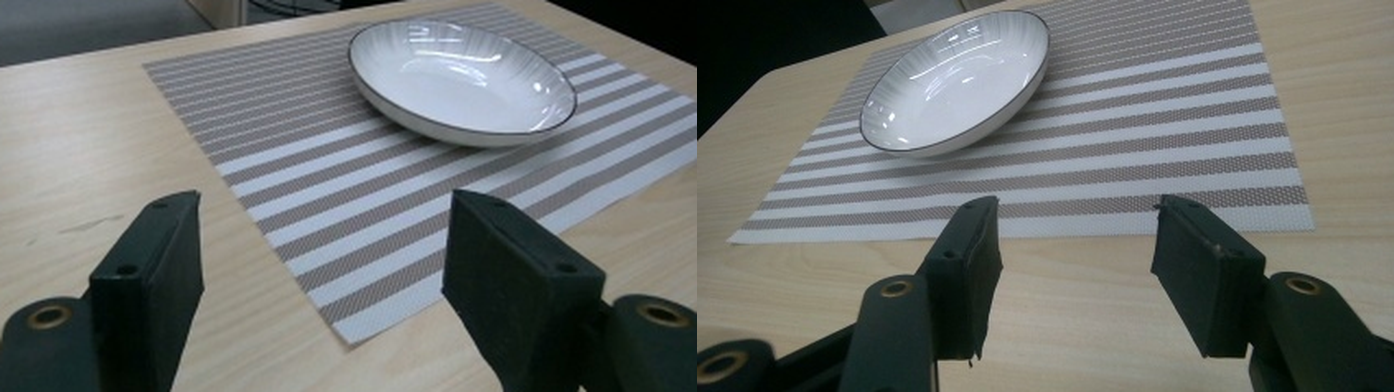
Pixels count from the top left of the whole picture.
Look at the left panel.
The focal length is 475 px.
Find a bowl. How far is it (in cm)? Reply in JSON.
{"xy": [460, 81], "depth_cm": 42.7}
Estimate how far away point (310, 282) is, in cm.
25.5
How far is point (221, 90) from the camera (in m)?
0.39
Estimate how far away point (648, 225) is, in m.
0.31
